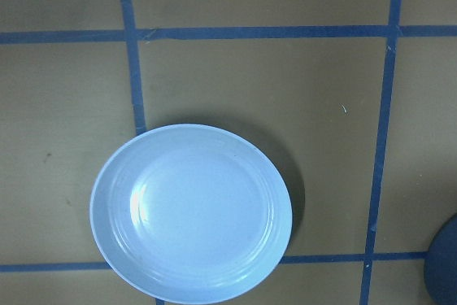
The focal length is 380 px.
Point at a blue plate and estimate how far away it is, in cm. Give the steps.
Pixel: (190, 205)
Edges: (90, 214), (291, 214)
Span in pixels = 291 - 90 = 201 px
Real span ≈ 20.2 cm
Depth = focal length · real span / span in pixels = 380 · 20.2 / 201 = 38.2 cm
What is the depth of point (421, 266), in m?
0.439
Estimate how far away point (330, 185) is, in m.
0.399
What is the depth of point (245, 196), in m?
0.395
